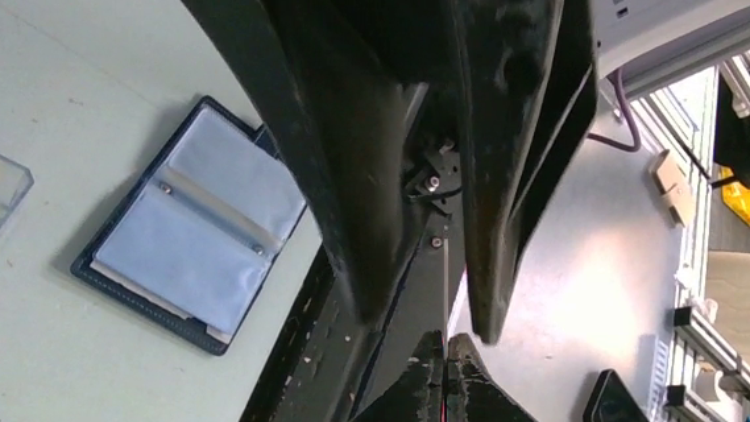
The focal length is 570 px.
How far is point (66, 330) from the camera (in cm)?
32.4
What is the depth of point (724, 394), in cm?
85.4
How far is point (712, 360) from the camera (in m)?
0.849
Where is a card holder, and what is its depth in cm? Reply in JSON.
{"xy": [183, 249], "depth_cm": 36.6}
